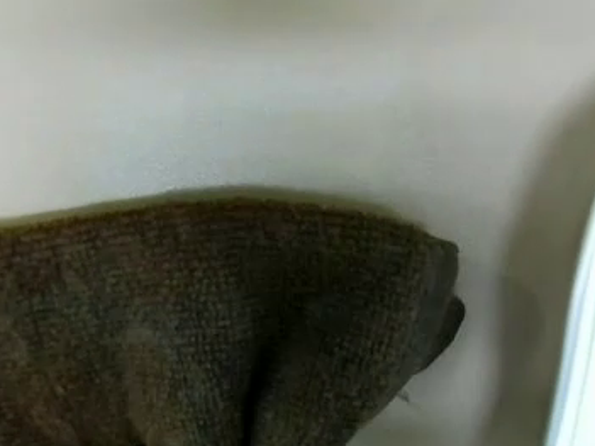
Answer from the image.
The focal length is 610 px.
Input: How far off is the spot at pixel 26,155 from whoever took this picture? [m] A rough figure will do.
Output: 0.13 m
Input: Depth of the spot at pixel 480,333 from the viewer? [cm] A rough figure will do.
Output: 15 cm
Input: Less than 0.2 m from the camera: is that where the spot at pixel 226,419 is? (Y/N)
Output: Y
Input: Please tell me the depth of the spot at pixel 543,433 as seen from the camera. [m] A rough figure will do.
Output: 0.15 m
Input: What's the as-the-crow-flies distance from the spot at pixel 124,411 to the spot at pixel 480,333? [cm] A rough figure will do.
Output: 9 cm
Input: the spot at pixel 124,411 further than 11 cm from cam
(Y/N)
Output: Y
